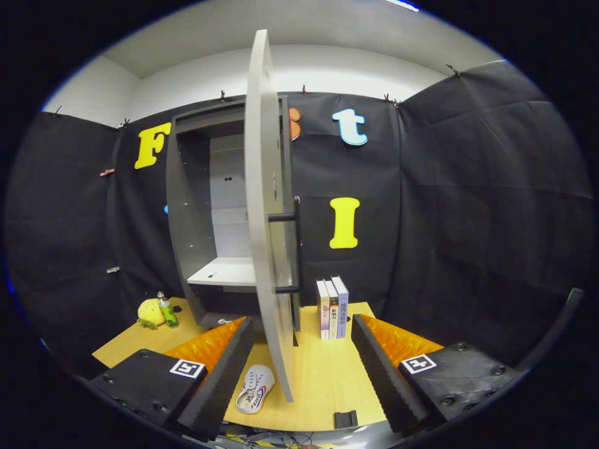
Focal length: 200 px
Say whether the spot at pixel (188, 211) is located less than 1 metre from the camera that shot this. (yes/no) Yes.
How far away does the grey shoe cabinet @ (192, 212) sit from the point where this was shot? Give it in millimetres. It's about 662 millimetres away.
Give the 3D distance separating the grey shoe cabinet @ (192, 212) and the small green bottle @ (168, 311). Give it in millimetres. Approximately 493 millimetres.
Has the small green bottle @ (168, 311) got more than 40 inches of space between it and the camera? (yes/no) No.
